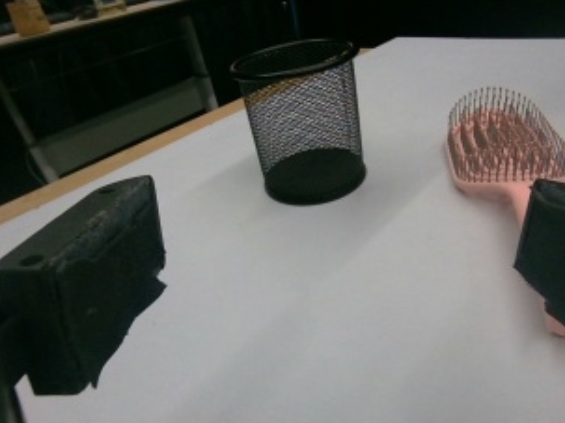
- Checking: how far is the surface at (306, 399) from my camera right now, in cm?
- 17.2cm
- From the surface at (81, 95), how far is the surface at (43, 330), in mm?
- 1813mm
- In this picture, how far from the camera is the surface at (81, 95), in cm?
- 164.7cm
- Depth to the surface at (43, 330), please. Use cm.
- 6.6cm
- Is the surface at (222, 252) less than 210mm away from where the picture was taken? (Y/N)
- N
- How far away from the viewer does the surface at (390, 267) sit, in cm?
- 23.0cm
